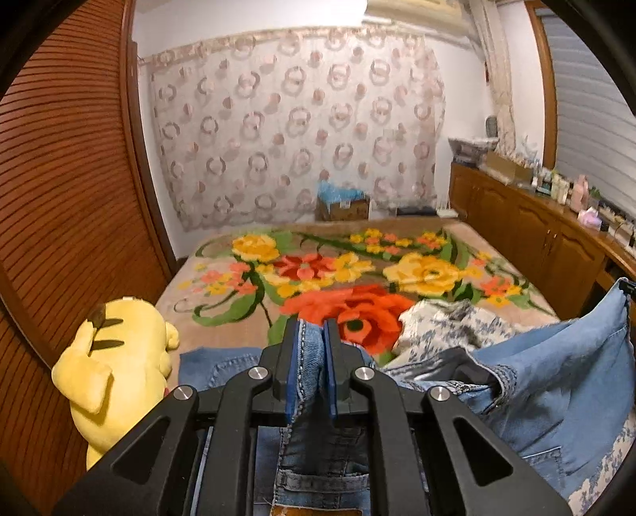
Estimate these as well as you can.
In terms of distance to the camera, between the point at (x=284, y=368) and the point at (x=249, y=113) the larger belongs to the point at (x=249, y=113).
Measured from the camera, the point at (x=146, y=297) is 77 cm away.
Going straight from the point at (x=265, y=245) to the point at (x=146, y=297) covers 55 cm.
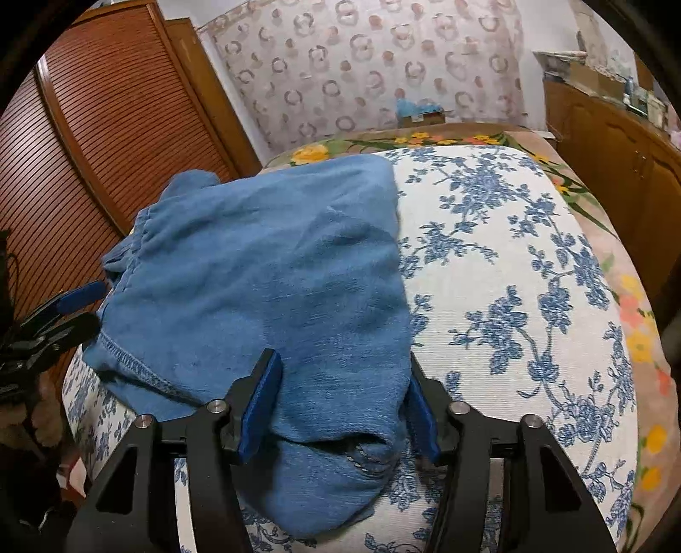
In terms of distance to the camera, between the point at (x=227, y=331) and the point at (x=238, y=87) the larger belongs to the point at (x=238, y=87).
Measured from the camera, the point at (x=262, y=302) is 14 cm away.
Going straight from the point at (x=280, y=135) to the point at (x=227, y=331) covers 230 cm.
